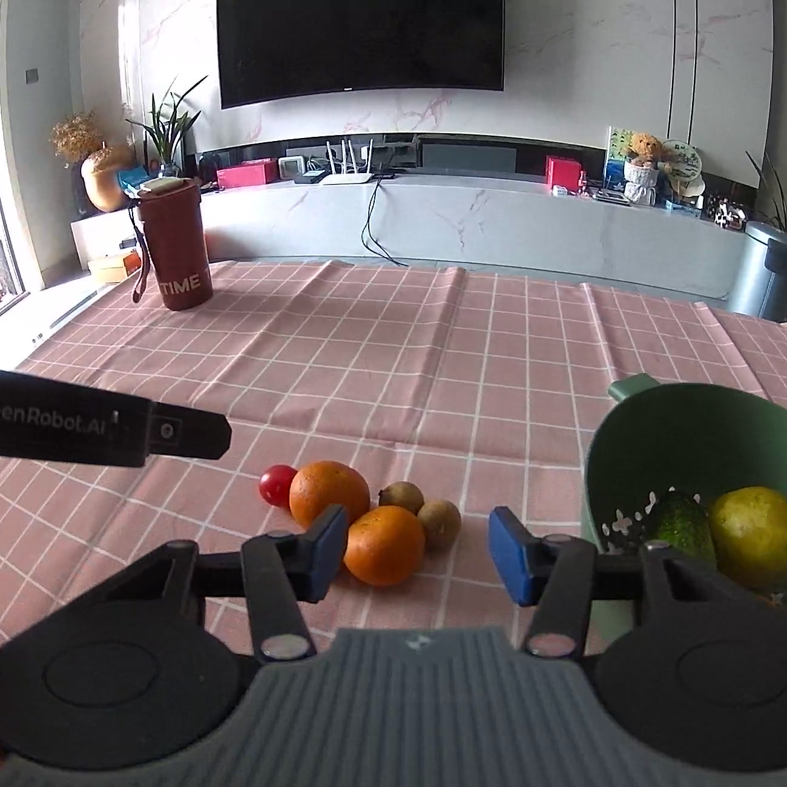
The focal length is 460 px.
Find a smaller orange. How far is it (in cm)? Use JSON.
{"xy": [384, 545], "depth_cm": 21.7}
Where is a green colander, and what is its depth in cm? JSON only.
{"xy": [707, 441], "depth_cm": 25.0}
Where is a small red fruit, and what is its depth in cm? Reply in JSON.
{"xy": [276, 479], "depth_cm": 26.9}
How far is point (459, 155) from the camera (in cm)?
174.0
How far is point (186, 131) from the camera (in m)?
1.696
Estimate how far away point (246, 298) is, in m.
0.532
